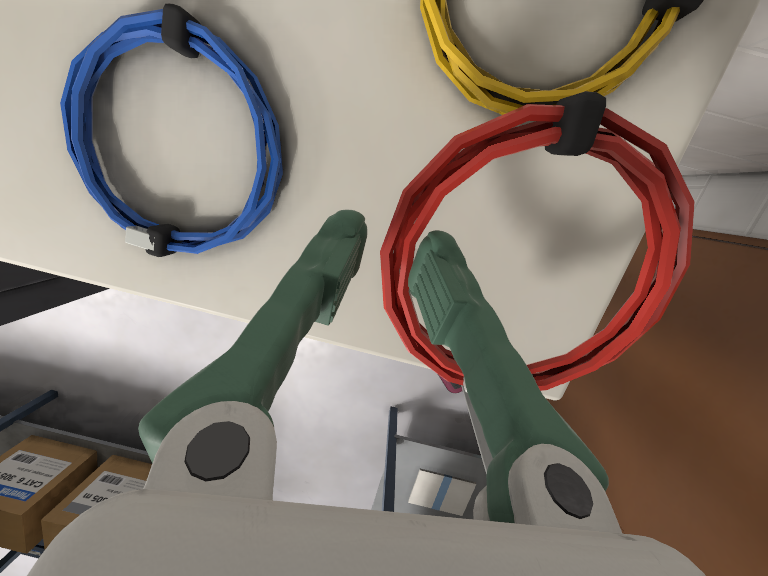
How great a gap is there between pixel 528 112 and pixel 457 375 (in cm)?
11.8

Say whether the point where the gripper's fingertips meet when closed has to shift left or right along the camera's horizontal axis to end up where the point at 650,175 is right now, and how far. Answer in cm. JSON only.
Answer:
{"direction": "right", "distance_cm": 9.7}

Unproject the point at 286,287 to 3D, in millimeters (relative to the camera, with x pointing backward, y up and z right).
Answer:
(-89, 0, -27)

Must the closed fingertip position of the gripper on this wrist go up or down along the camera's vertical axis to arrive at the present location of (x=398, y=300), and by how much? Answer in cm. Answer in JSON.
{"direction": "down", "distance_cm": 2.1}

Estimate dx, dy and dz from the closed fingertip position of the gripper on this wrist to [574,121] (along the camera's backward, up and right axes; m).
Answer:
(0.026, 0.042, 0.063)

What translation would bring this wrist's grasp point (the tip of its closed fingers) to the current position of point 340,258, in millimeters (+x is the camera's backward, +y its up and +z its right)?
(31, -6, -16)

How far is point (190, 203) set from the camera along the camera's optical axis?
21.3 centimetres

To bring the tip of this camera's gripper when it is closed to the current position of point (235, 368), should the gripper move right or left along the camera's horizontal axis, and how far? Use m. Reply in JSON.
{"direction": "left", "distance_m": 0.033}

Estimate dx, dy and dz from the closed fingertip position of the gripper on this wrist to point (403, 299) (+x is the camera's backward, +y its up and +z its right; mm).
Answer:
(-6, -20, 7)

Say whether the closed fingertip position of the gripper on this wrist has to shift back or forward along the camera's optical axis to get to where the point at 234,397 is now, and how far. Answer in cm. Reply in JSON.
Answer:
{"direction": "back", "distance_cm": 7.3}

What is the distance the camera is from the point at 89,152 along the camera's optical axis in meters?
0.199

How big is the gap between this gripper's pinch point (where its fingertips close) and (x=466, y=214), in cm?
9.1

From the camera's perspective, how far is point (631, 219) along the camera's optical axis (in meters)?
0.199

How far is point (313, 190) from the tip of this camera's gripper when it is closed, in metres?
0.097

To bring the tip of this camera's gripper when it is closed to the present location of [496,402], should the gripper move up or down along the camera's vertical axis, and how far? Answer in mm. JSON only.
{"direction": "down", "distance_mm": 45}

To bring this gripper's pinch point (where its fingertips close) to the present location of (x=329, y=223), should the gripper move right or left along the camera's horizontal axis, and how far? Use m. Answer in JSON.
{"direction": "left", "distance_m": 0.022}

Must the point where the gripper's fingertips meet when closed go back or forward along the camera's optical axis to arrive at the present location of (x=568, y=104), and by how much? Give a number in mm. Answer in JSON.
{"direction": "back", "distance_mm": 24}

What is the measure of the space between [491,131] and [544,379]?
12.1 centimetres

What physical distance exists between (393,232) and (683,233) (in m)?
0.118

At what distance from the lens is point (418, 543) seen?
39mm
